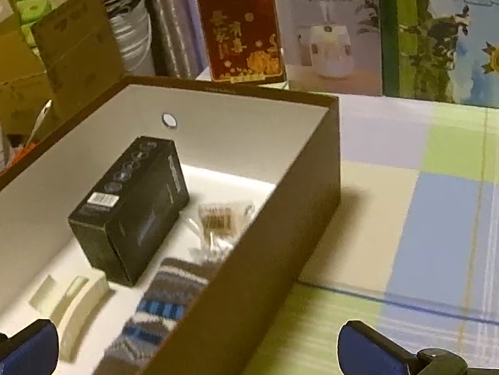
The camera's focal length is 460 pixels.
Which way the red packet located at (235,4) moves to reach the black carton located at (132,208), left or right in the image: left.
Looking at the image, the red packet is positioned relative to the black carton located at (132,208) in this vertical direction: up.
